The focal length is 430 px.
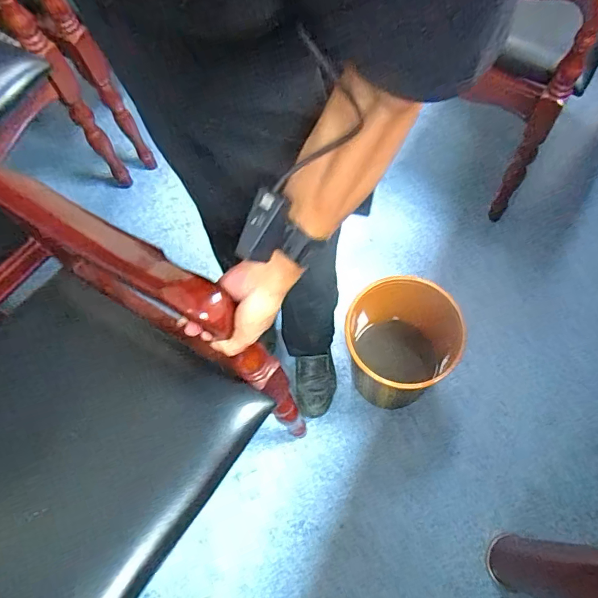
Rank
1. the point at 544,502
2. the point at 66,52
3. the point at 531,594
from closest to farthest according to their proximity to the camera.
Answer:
the point at 531,594 < the point at 544,502 < the point at 66,52

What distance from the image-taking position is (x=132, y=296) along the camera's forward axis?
32.09 inches

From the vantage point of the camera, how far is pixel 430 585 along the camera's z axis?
0.908 meters

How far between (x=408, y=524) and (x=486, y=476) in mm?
242

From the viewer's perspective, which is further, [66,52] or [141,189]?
[141,189]

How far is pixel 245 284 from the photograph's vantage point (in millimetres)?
499

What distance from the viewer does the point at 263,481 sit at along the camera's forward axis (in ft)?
3.454

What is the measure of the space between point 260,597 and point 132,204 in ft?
3.967

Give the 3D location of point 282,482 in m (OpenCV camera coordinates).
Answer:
(-0.035, 0.465, 1.048)

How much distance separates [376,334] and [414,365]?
13.5cm

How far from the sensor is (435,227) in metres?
1.366

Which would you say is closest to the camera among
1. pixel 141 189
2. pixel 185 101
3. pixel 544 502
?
pixel 185 101

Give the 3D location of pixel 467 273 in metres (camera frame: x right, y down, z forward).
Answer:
(0.524, -0.070, 1.289)

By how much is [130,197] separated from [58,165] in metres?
0.211

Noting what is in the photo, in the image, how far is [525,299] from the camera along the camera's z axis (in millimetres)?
1266

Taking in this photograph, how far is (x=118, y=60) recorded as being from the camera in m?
0.574

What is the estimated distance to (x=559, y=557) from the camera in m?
0.905

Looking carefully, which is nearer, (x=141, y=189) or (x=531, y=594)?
(x=531, y=594)

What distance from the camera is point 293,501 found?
1.026m

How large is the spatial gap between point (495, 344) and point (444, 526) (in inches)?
20.67

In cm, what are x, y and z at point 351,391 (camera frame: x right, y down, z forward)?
(15.0, 25.7, 113.6)

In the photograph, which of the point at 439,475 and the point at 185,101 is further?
the point at 439,475

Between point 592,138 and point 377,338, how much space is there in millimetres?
1197
